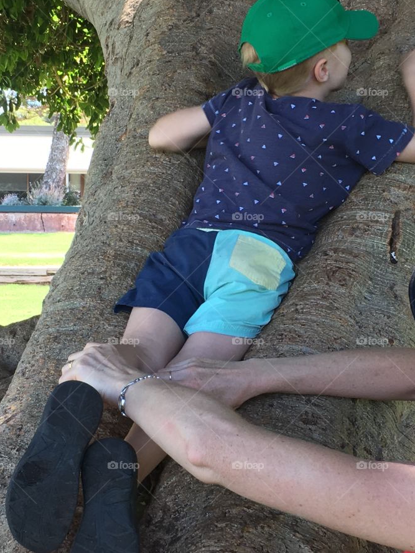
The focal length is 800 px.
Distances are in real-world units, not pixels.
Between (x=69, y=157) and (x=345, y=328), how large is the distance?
30884 mm

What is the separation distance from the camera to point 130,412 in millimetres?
1810

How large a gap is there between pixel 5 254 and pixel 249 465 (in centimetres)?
2026

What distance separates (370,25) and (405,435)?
1465 millimetres

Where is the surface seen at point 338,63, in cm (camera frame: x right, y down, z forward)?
(47, -76, 287)

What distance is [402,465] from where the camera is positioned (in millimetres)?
1485

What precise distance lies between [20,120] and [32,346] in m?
35.0

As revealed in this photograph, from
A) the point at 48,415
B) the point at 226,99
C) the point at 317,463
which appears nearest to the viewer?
the point at 317,463

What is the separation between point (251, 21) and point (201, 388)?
1.38 m

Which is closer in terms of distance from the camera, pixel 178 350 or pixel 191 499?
pixel 191 499

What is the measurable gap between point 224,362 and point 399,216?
95cm

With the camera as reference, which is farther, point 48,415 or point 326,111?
point 326,111

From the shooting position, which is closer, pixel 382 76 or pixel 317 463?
pixel 317 463

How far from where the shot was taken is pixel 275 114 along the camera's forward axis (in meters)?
2.82

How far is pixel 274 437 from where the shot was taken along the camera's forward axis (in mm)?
1558

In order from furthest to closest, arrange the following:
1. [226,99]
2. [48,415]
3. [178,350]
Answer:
[226,99] > [178,350] > [48,415]

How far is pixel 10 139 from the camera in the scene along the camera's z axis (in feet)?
108

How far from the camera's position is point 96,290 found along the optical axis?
2714 millimetres

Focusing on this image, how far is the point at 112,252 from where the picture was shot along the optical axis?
284 cm

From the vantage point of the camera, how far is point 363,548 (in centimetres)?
203

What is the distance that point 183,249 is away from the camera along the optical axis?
264 cm

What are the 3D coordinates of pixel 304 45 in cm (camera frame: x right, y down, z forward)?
(33, -78, 272)

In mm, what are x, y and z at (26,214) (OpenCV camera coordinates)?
(-6049, -2073, 27087)
